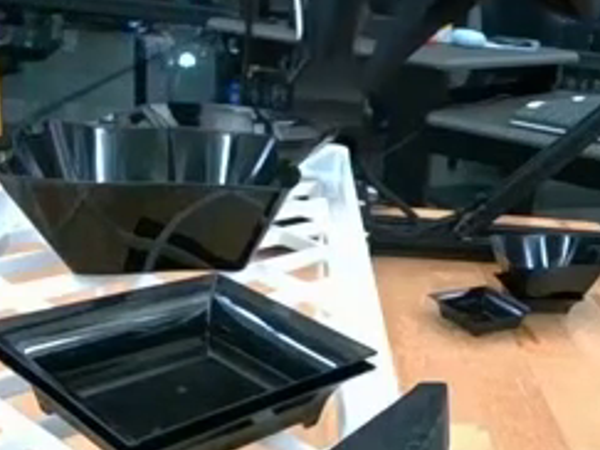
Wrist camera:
From this vantage point, how far off is point [393, 208]? [mm] Leave out the unit.
859
Tell me if point [233, 154] is farther away than point [35, 11].
no
Which object, point [591, 411] or point [435, 300], has more distance to the camera?
point [435, 300]
how far away is point [554, 265] from the camera in this shot
[mm] Leave out the unit.
628
quick q: point [255, 179] under 200 millimeters from the cam?
no
